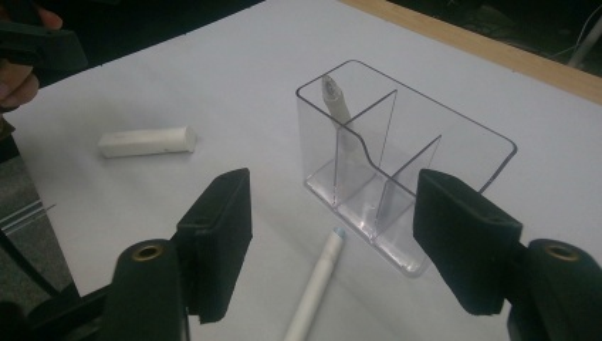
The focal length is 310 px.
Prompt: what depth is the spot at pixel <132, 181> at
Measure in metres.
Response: Measured from the camera, the spot at pixel <132, 181> is 0.297 metres away.

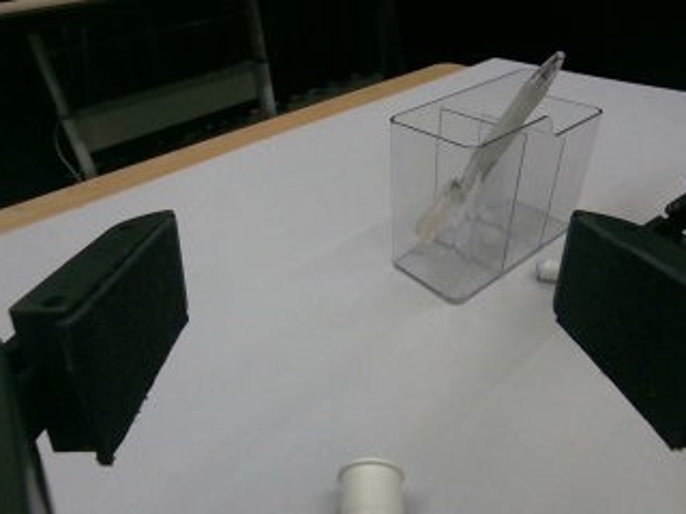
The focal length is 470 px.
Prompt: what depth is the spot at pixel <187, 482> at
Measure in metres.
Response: Measured from the camera, the spot at pixel <187, 482> is 0.205 metres away.

